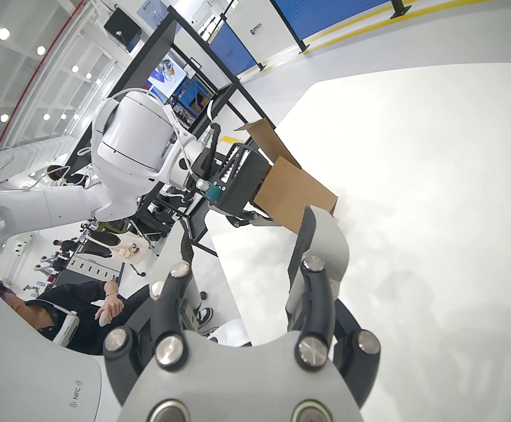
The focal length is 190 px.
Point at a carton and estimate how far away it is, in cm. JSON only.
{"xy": [288, 188], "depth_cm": 27.1}
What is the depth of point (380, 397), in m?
0.178
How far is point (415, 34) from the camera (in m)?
1.151
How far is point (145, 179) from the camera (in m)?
0.294
